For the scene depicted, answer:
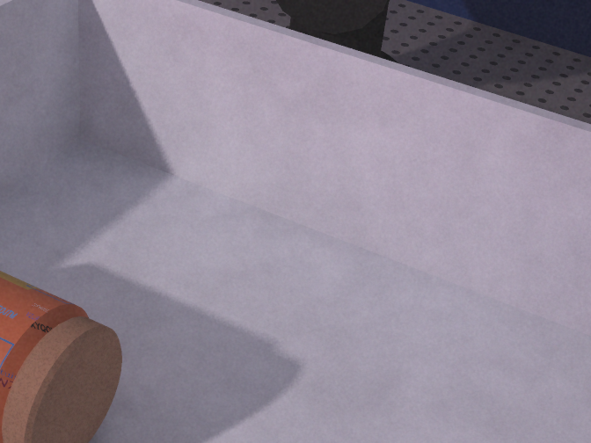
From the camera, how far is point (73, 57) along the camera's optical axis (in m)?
0.658

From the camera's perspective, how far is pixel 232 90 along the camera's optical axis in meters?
0.620

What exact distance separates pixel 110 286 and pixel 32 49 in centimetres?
15.0

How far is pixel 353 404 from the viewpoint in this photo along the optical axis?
52.3cm

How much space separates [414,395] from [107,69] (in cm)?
27.9

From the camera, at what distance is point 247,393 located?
522 millimetres

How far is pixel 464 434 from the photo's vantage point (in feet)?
1.688

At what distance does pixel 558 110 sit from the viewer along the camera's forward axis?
0.806 metres

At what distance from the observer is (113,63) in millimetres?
652

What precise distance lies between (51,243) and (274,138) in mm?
141

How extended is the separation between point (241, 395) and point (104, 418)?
0.067m

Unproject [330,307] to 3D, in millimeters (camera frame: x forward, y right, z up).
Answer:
(583, 19, -46)

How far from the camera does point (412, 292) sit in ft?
1.971

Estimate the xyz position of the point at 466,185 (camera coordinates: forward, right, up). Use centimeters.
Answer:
(57.7, 9.1, 2.0)

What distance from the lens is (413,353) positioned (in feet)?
1.832

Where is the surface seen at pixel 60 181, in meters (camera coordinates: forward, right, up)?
(0.655, -0.144, 0.024)

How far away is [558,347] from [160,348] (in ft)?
0.691
